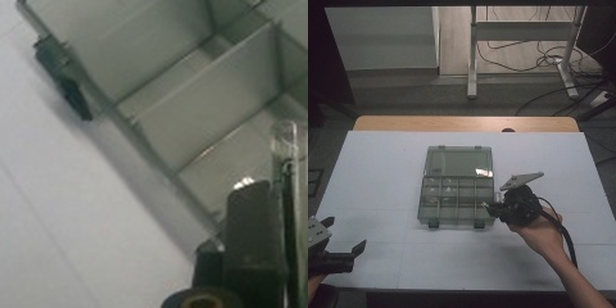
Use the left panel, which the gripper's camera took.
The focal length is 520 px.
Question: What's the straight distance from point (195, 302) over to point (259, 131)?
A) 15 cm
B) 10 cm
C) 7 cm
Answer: A

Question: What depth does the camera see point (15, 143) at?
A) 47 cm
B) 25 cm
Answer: B

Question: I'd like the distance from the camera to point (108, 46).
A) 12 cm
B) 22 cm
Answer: B

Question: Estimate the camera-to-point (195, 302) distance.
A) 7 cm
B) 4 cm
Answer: A

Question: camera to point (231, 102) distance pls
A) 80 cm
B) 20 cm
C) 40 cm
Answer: B

